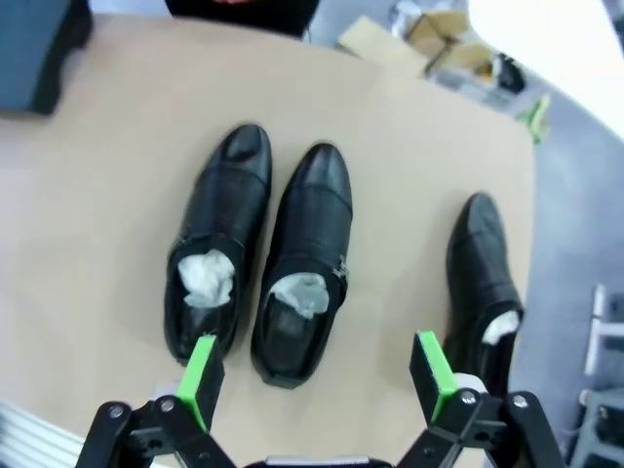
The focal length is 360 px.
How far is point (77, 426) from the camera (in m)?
0.332
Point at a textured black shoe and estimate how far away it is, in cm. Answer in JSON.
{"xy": [486, 304], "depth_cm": 35.0}
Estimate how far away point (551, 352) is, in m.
1.453
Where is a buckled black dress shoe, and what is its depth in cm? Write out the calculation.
Position in the image: (226, 210)
Opposite edges: (179, 234), (255, 253)
Size in pixels = √((255 − 179)² + (253 − 234)²) = 78 px
True size ≈ 7.5 cm
Depth = focal length × true size ÷ size in pixels = 360 × 7.5 ÷ 78 = 34.6 cm
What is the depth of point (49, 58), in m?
0.320
